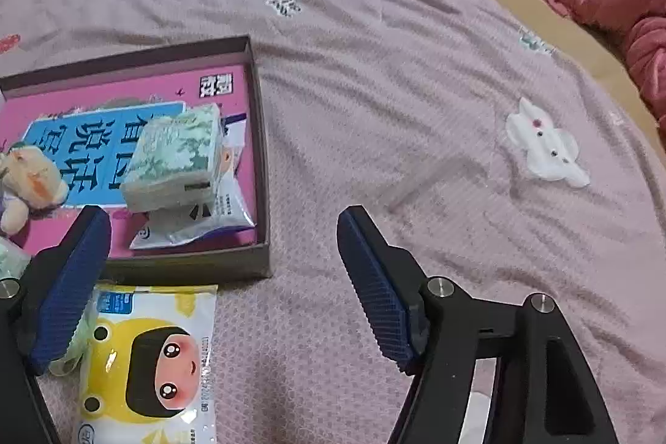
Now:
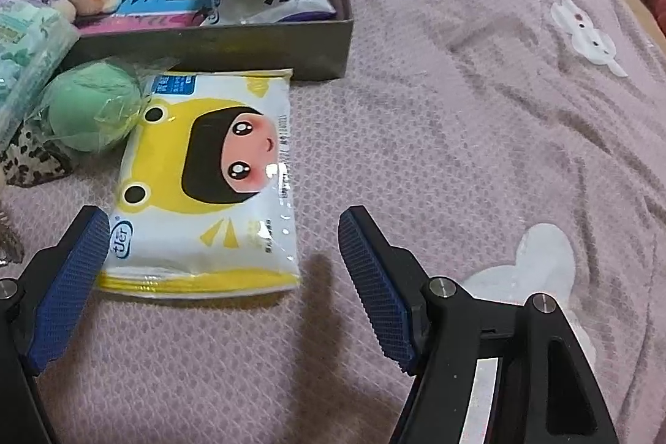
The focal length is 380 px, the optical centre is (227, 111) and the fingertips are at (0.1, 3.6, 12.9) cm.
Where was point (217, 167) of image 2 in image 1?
[151, 386]
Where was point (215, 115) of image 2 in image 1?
[150, 335]
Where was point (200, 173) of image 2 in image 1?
[139, 390]
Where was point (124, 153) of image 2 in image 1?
[80, 369]
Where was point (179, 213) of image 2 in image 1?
[126, 422]
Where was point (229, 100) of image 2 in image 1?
[161, 320]
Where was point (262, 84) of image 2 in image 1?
[190, 302]
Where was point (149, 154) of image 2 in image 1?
[99, 371]
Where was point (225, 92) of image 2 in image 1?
[158, 312]
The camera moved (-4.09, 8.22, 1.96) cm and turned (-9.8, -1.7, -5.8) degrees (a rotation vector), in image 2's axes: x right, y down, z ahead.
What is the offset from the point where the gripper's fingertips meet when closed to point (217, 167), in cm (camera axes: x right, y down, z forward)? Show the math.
Same point in image 1: (151, 386)
Lens distortion: too large to triangulate
Depth by eye: about 15.1 cm
Right of the camera = (x - centre x) * depth / focal length = (217 - 227) * 15.1 / 380 = -0.4 cm
Down from the camera = (y - centre y) * depth / focal length = (167 - 111) * 15.1 / 380 = 2.2 cm
From the fingertips = (right, down, depth) - fingertips = (-0.4, 2.2, 15.1) - (0.1, 3.6, 12.9) = (-0.5, -1.4, 2.2) cm
Between the fingers? no
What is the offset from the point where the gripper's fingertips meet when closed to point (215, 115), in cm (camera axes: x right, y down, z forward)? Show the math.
Same point in image 1: (150, 335)
Lens distortion: too large to triangulate
Depth by eye: about 17.3 cm
Right of the camera = (x - centre x) * depth / focal length = (215 - 227) * 17.3 / 380 = -0.5 cm
Down from the camera = (y - centre y) * depth / focal length = (115 - 111) * 17.3 / 380 = 0.2 cm
From the fingertips = (right, down, depth) - fingertips = (-0.5, 0.2, 17.3) - (0.1, 3.6, 12.9) = (-0.6, -3.4, 4.4) cm
Between the fingers? no
